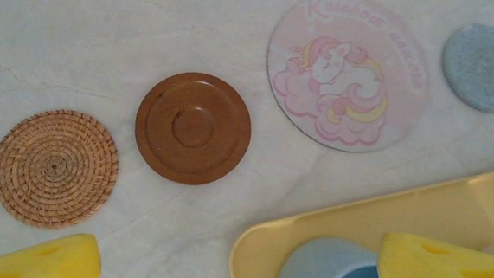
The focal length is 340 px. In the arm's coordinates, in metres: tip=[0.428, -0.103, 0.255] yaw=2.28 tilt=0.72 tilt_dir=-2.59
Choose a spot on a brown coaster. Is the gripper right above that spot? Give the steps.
Brown coaster: pixel (193, 118)
Spot straight below the gripper: (203, 223)
Gap right in the image ≈ -0.012 m
Gap up in the image ≈ 0.098 m
Image right, in the arm's axes = (cos(yaw), sin(yaw)) = (cos(2.28), sin(2.28)) = (-0.651, 0.759)
Image up, in the arm's axes = (-sin(yaw), cos(yaw)) = (-0.759, -0.651)
Move = gap right × image right + gap up × image up = -0.012 × (-0.651, 0.759) + 0.098 × (-0.759, -0.651) = (-0.067, -0.073) m
Goal = tip + move = (0.428, -0.103) + (-0.067, -0.073) = (0.361, -0.176) m
Distance to move = √((-0.067)² + (-0.073)²) = 0.099 m
Lined up (within 0.02 m)? 0.099 ≥ 0.02, so no
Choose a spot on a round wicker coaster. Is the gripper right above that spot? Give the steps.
Round wicker coaster: pixel (56, 158)
Spot straight below the gripper: (203, 223)
Gap right in the image ≈ -0.135 m
Gap up in the image ≈ 0.059 m
Image right, in the arm's axes = (cos(yaw), sin(yaw)) = (cos(2.28), sin(2.28)) = (-0.651, 0.759)
Image up, in the arm's axes = (-sin(yaw), cos(yaw)) = (-0.759, -0.651)
Move = gap right × image right + gap up × image up = -0.135 × (-0.651, 0.759) + 0.059 × (-0.759, -0.651) = (0.043, -0.141) m
Goal = tip + move = (0.428, -0.103) + (0.043, -0.141) = (0.471, -0.244) m
Distance to move = √(0.043² + (-0.141)²) = 0.147 m
Lined up (within 0.02 m)? 0.147 ≥ 0.02, so no
